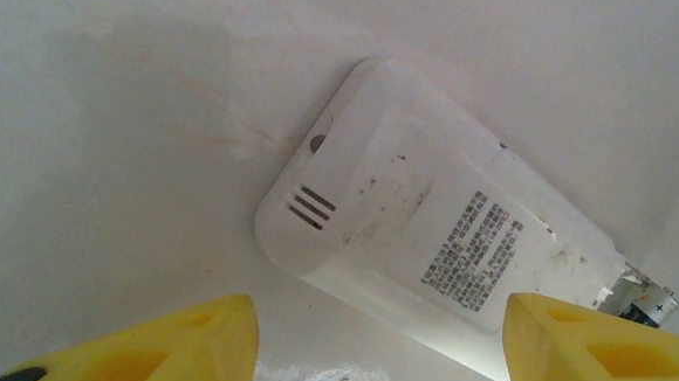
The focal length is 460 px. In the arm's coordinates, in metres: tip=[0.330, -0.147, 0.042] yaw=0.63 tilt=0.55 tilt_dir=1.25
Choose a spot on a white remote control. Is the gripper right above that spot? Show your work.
White remote control: pixel (431, 229)
Where the gripper would land: (360, 296)
Error right in the picture ≈ 0.017 m
Error up in the picture ≈ 0.013 m
Picture right, in the arm's axes = (cos(yaw), sin(yaw)) = (cos(0.63), sin(0.63)) = (0.808, 0.589)
Picture up, in the arm's axes = (-sin(yaw), cos(yaw)) = (-0.589, 0.808)
Move = error right * picture right + error up * picture up = 0.017 * (0.808, 0.589) + 0.013 * (-0.589, 0.808) = (0.006, 0.021) m
New position = tip + move = (0.330, -0.147) + (0.006, 0.021) = (0.336, -0.126) m
Length of the move = sqrt(0.006^2 + 0.021^2) = 0.022 m
Lined up (within 0.02 m)? 0.022 >= 0.02, so no
